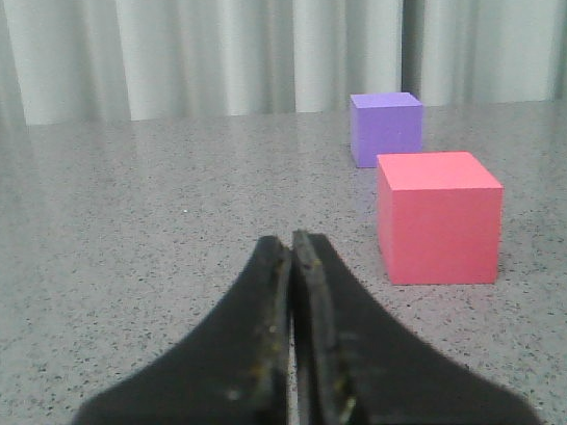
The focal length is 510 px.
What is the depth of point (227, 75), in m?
0.706
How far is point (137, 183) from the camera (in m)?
0.476
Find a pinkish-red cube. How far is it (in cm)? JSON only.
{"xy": [438, 198], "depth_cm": 28.1}
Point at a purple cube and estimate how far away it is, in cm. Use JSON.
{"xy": [387, 118], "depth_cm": 47.1}
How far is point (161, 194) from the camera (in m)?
0.448
